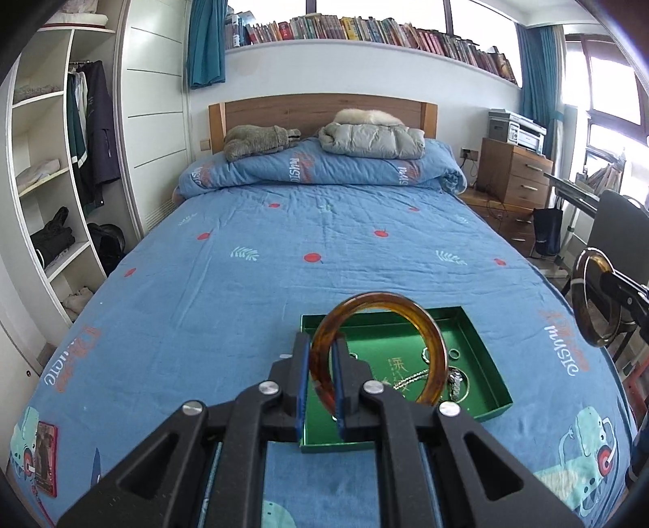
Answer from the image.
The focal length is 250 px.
- 3D distance between the surface at <532, 285> and the surface at <278, 187>: 113.5 cm
- green tray in frame: yes
- Euclidean the surface at <426, 192>–the surface at <159, 101>: 168.1 cm
- blue bed pixel: <284, 252>
